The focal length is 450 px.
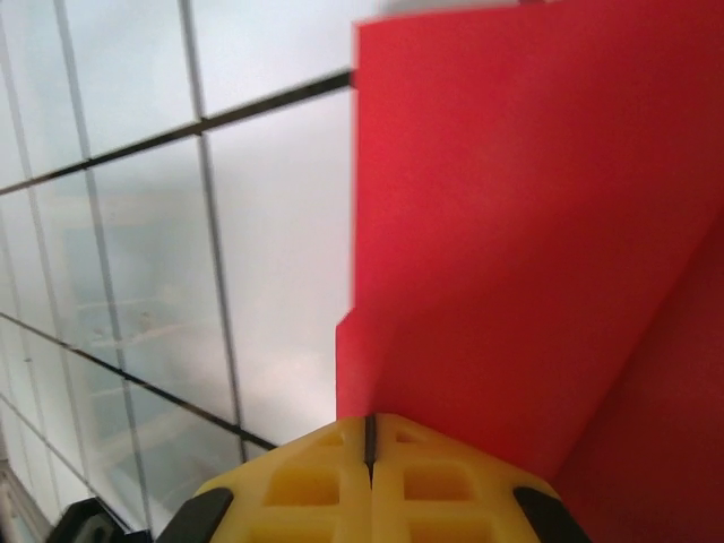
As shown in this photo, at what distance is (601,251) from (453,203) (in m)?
0.023

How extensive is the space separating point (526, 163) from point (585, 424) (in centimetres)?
4.3

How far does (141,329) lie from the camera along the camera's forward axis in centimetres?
19.2

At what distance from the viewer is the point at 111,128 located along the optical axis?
17.6 cm

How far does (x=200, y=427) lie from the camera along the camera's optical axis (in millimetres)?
170

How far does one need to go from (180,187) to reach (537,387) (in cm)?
12.7

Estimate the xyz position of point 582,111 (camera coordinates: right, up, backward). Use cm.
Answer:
(3.0, 2.2, -6.0)

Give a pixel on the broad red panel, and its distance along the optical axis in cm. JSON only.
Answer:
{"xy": [532, 238], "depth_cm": 6.7}

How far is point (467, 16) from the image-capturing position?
66 mm

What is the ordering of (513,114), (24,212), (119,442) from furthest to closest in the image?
(24,212), (119,442), (513,114)

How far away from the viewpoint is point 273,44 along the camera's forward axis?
0.108m

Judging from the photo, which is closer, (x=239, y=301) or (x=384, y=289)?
(x=384, y=289)

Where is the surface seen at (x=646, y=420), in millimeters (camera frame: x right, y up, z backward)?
(43, -22, -67)

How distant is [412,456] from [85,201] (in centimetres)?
20.6

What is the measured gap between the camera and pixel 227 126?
0.411 feet

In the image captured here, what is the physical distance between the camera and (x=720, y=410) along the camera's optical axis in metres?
0.062

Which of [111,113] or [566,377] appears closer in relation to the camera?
[566,377]

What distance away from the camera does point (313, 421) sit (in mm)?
124
